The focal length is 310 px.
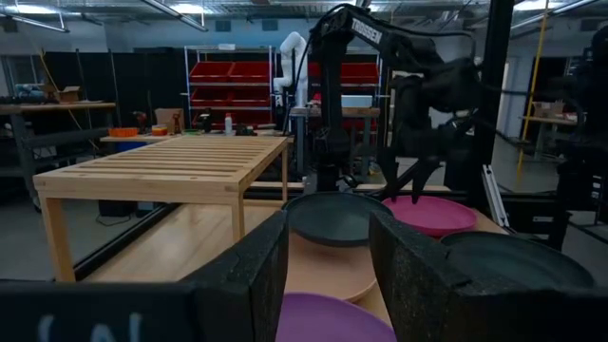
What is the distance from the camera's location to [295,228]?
1.698 feet

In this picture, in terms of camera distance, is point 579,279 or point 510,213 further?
point 510,213

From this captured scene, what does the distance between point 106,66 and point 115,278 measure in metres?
4.658

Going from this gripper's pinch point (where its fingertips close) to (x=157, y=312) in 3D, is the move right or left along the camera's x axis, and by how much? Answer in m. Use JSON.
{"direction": "left", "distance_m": 0.027}

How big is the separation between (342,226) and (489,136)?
17.29 inches

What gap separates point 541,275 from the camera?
0.460 metres

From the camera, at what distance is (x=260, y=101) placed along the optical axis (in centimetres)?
349.4

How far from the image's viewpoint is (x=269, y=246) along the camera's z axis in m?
0.076

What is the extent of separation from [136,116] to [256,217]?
3.061m

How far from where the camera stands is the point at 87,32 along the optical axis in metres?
4.470

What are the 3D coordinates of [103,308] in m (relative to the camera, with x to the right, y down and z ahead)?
(-0.023, 0.015, 0.034)

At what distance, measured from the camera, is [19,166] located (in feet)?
9.881

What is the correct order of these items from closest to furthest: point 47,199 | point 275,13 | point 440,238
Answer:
point 47,199, point 440,238, point 275,13

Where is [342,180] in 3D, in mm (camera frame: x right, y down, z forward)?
(94, 17, 799)

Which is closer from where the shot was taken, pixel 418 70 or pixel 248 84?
pixel 418 70

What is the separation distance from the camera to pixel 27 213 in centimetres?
285.6

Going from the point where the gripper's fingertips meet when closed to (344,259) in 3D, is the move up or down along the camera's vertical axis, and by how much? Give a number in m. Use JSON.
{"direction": "down", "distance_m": 0.120}

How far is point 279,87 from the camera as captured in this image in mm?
2604

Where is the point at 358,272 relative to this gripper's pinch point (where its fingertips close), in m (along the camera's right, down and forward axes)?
(0.069, 0.128, 0.355)

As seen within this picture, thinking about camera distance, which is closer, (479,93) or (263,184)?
(479,93)

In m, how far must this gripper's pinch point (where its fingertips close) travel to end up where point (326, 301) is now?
0.287

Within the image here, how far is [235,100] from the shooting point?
138.01 inches

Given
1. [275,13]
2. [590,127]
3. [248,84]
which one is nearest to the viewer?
[590,127]

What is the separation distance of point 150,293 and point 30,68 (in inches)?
224.70

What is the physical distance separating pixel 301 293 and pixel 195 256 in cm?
24.4

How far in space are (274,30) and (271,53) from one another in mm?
1161

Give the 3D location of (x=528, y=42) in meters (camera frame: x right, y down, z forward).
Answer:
(3.102, -1.845, 4.243)
